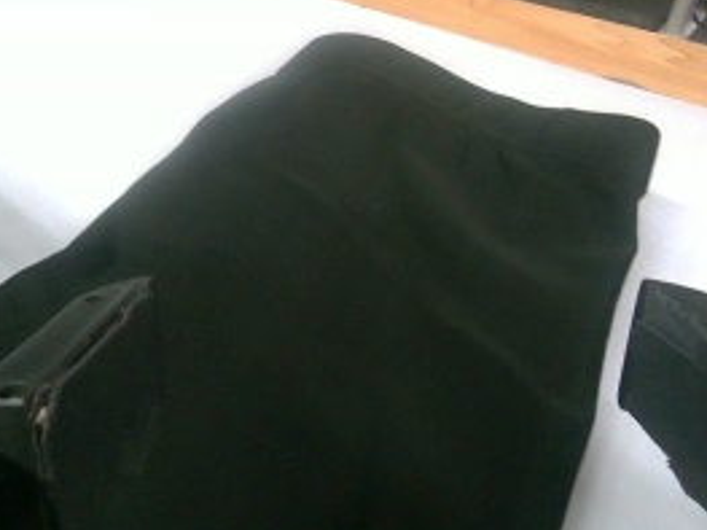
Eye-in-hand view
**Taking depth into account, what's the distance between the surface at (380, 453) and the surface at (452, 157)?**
approx. 11.6cm

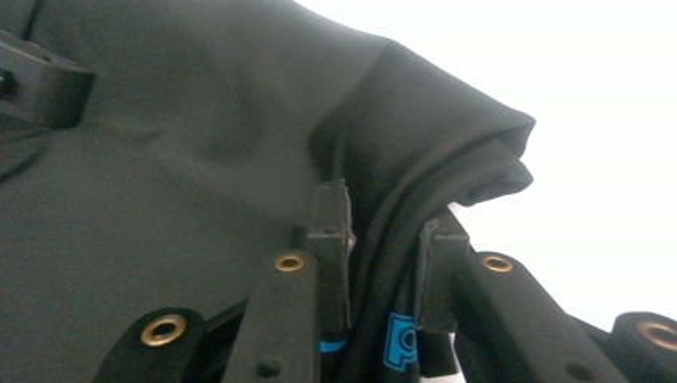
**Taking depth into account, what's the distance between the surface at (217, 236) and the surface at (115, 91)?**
approx. 9.1cm

